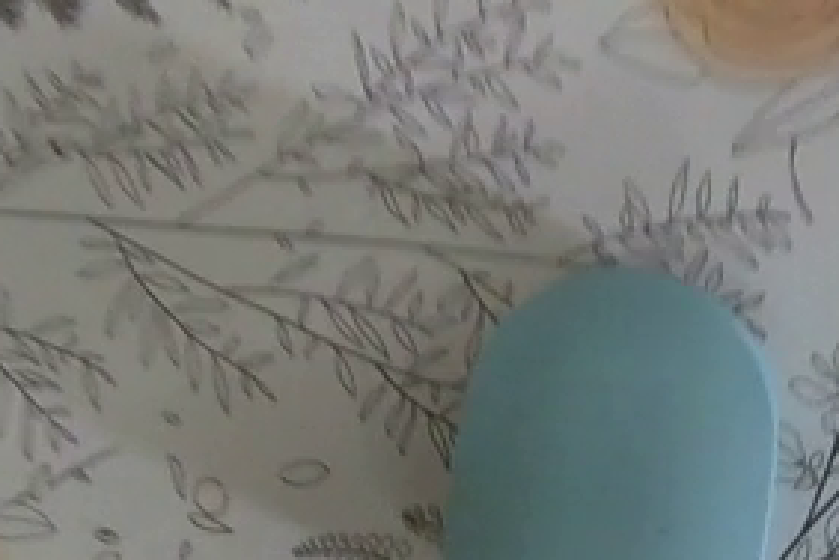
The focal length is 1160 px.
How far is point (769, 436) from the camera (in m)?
0.14
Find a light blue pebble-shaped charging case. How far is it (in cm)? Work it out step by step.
Position in the image: (614, 490)
Endpoints: (452, 478), (770, 525)
Size in pixels = √((770 - 452)² + (525 - 478)²) = 321 px
Physical size ≈ 4.0 cm
Depth = focal length × physical size / size in pixels = 1160 × 4.0 / 321 = 14.5 cm
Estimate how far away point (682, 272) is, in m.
0.17
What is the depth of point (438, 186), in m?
0.18
